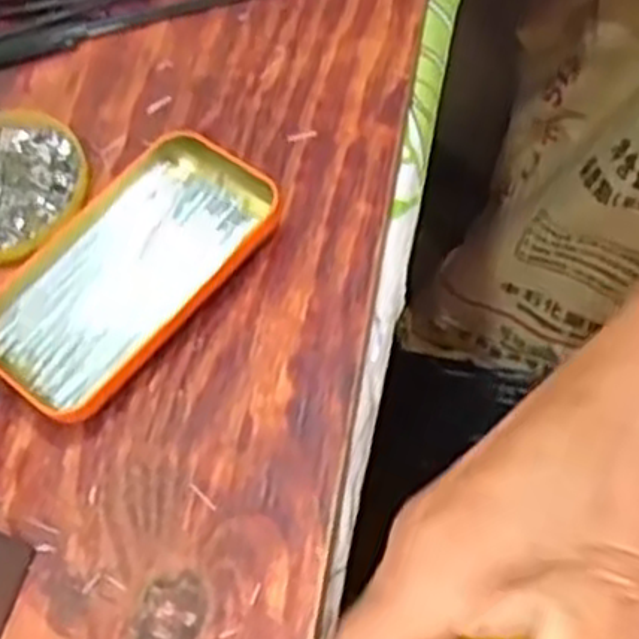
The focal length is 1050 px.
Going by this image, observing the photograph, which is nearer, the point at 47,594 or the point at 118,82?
the point at 47,594

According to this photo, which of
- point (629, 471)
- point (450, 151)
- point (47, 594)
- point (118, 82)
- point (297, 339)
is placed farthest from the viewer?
point (450, 151)

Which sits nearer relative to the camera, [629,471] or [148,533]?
[629,471]

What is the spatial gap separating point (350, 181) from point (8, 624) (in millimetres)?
251

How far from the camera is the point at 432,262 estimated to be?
46.07 inches

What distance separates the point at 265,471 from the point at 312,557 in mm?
42

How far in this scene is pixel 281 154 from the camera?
52.0cm

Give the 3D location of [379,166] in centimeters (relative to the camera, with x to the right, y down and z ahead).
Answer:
(2.9, -7.3, 50.7)

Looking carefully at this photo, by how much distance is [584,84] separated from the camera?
1.063 m

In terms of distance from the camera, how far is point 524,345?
1.185 m

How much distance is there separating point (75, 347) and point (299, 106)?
0.167m

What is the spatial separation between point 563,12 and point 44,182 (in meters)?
0.643

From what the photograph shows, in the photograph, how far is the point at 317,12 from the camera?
0.565 metres

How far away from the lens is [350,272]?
1.558ft

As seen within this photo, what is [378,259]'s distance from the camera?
49.4cm

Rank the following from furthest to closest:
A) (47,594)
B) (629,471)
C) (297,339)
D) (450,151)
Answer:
(450,151), (297,339), (47,594), (629,471)

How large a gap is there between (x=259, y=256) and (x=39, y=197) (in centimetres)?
11.6

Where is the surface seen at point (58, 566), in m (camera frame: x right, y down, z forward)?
(-0.106, 0.101, 0.425)

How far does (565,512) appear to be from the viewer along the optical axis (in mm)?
225

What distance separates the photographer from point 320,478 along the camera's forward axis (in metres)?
0.431

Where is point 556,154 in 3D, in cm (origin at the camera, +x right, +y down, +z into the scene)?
(26.1, -18.2, 115.9)

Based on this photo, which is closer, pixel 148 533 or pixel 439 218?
pixel 148 533

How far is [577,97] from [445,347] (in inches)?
13.34
